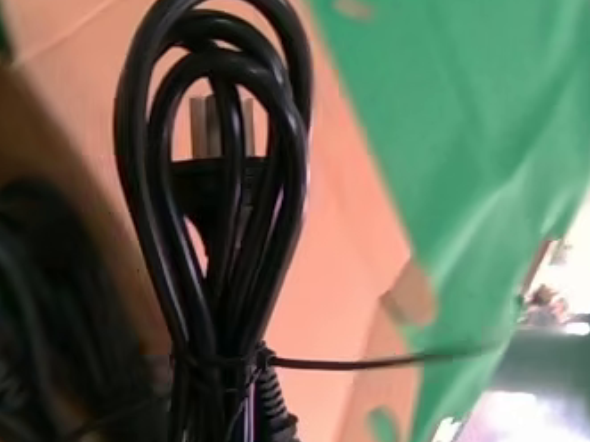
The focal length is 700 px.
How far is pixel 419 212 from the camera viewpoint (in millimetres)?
497

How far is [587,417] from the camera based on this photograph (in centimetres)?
287.0

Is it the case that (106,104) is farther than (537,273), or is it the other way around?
(537,273)

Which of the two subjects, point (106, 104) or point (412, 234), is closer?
point (106, 104)

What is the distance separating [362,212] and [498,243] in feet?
0.604

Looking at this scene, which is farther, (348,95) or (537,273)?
(537,273)

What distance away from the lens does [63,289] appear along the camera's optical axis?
248 mm

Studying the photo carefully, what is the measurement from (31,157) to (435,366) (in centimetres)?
34.6

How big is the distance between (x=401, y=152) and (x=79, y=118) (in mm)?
286

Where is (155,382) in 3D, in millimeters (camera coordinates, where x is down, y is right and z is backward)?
(64, -55, -269)

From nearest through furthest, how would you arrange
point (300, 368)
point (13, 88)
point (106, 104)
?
point (13, 88) < point (106, 104) < point (300, 368)

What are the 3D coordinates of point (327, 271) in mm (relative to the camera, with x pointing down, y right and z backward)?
(28, 17, -389)

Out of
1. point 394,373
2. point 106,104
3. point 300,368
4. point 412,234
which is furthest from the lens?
point 412,234

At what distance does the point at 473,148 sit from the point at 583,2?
26.8cm

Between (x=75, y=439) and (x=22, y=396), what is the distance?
0.097 feet

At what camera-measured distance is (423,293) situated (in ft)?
1.582

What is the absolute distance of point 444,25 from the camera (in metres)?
0.531

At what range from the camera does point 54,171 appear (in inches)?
9.44

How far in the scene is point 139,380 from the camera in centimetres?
26.5

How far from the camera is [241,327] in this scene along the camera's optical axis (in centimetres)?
13.9

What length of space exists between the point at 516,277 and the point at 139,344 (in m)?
0.410

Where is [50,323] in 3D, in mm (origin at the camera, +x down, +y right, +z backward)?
(38, -90, -248)

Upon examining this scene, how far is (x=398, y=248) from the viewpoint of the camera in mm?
469
